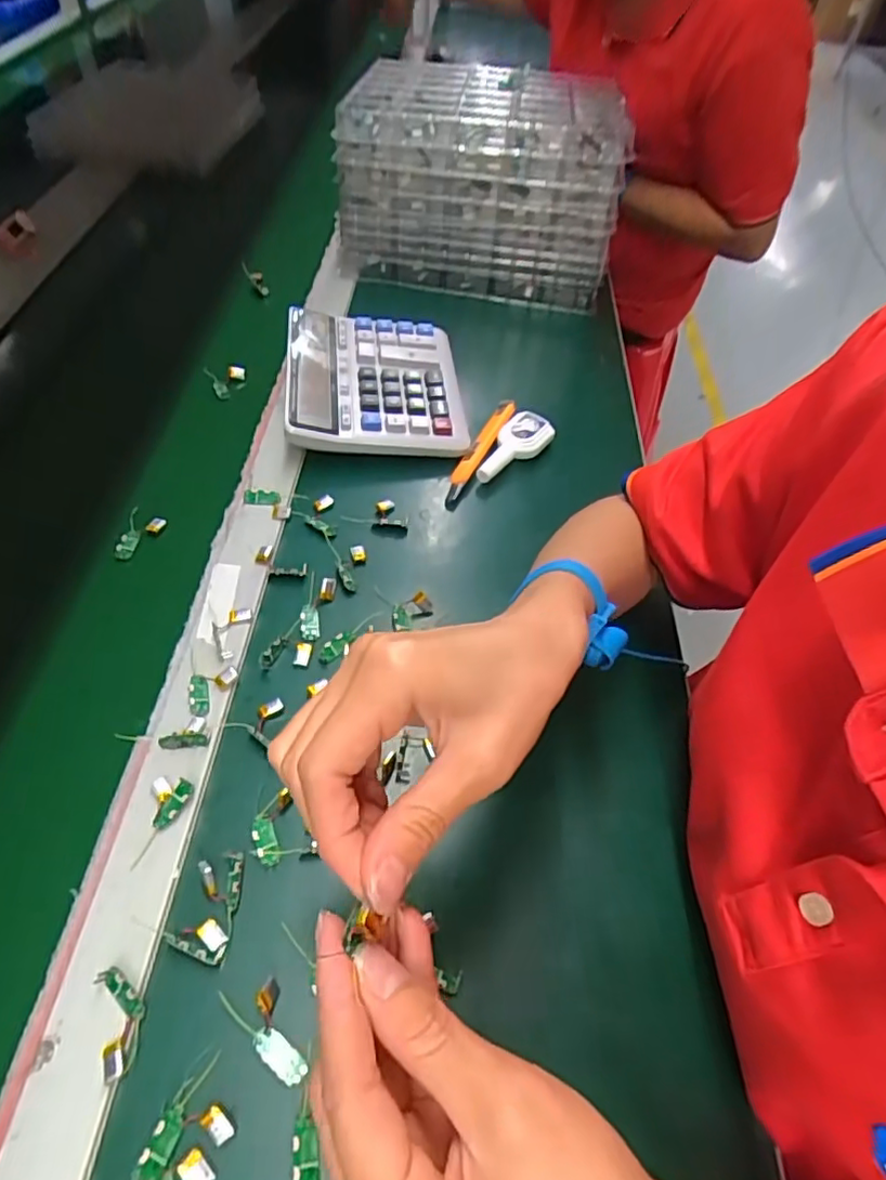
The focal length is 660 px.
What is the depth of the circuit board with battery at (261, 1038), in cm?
30.9
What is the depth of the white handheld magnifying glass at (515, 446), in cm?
57.5
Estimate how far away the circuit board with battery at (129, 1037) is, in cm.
30.9
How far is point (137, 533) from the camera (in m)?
0.512
